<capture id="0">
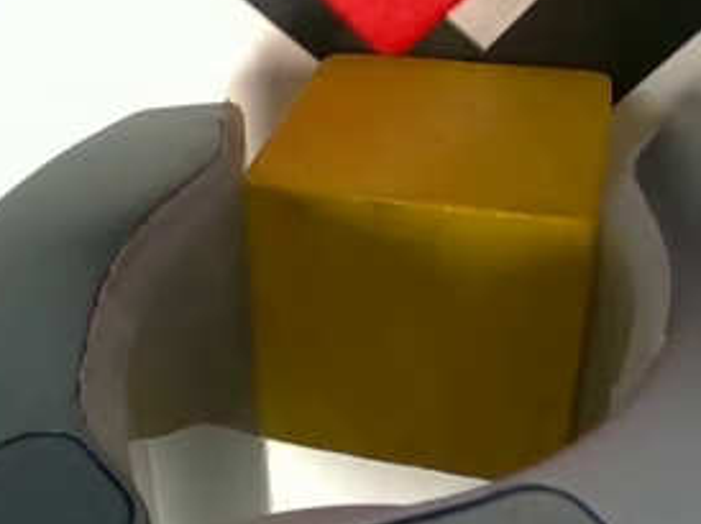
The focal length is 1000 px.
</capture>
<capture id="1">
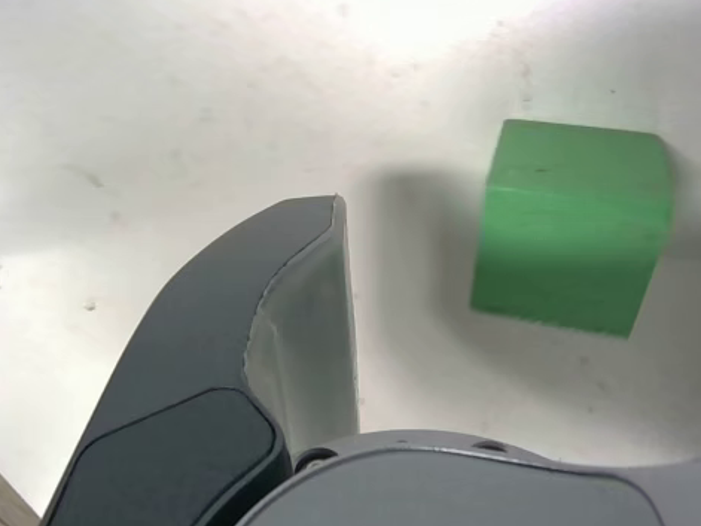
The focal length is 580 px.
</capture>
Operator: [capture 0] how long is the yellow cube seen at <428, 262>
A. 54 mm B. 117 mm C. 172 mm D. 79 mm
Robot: A
